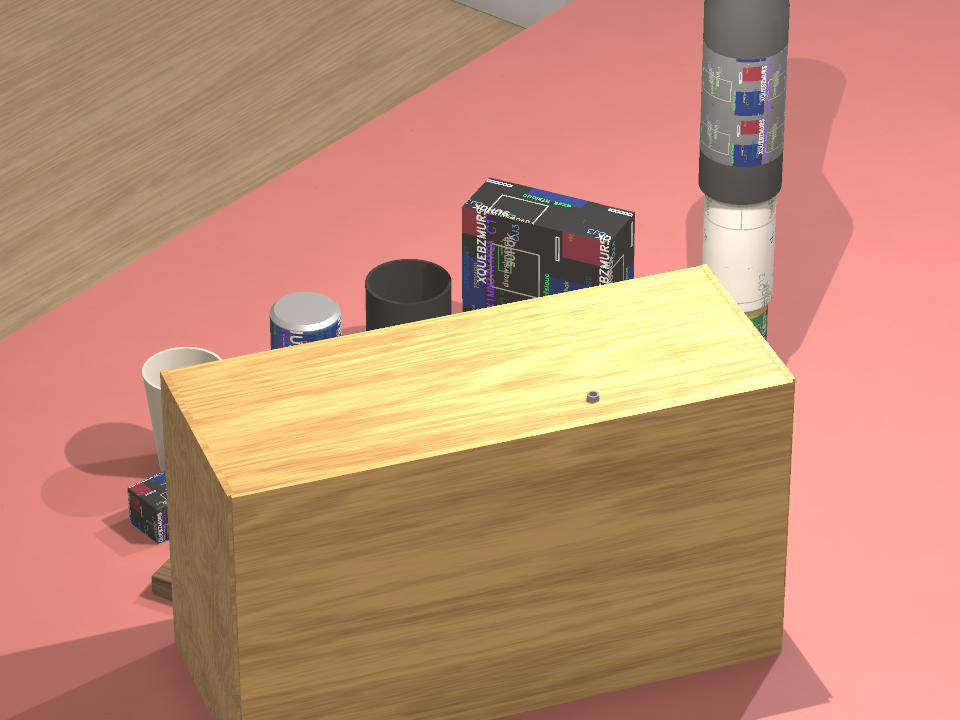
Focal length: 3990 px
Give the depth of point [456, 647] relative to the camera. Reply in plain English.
Roughly 10.9 ft from the viewpoint.
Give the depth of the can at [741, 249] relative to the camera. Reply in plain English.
Roughly 12.0 ft from the viewpoint.
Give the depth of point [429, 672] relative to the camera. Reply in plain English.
Roughly 10.9 ft from the viewpoint.
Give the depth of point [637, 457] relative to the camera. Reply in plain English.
Roughly 10.8 ft from the viewpoint.
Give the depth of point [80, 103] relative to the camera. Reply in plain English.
Roughly 19.0 ft from the viewpoint.
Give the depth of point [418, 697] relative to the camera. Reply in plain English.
Roughly 11.0 ft from the viewpoint.
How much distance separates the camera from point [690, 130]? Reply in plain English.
13.9 ft.
